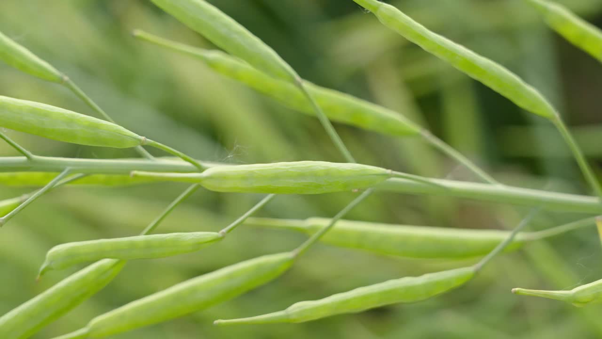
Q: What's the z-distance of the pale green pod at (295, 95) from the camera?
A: Estimated at 0.144m.
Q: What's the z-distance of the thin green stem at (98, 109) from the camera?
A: Estimated at 0.129m.
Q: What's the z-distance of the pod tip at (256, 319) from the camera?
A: Estimated at 0.124m.
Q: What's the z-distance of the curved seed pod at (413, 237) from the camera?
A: Estimated at 0.141m.
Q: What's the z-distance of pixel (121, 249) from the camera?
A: Estimated at 0.118m.
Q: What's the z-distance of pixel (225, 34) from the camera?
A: Estimated at 0.129m.
